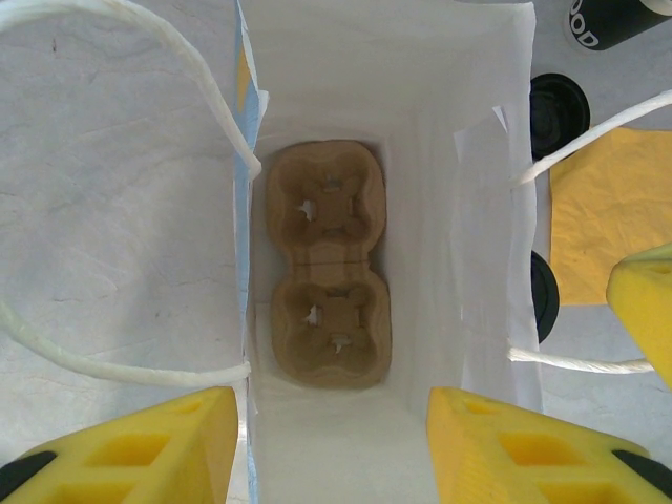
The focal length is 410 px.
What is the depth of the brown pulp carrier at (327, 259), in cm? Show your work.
Actual size ≈ 21.6 cm
Edge pixels: (323, 141), (333, 388)
Size in pixels = √((333 − 323)² + (388 − 141)²) = 247 px
Depth = focal length × actual size ÷ size in pixels = 410 × 21.6 ÷ 247 = 35.9 cm
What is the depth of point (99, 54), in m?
0.380
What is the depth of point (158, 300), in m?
0.384
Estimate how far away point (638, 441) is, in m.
0.460
